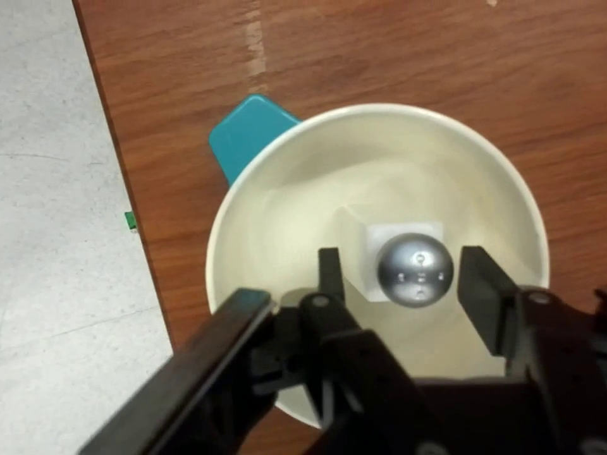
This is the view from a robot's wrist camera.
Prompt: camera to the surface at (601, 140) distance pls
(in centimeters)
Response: about 21.9 centimeters

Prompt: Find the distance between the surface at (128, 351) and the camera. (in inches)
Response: about 43.3 inches

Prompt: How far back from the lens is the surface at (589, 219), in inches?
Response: about 8.8 inches

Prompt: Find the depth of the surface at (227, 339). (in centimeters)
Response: about 10.9 centimeters

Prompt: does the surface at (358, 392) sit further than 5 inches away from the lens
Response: no

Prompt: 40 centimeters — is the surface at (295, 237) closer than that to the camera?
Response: yes

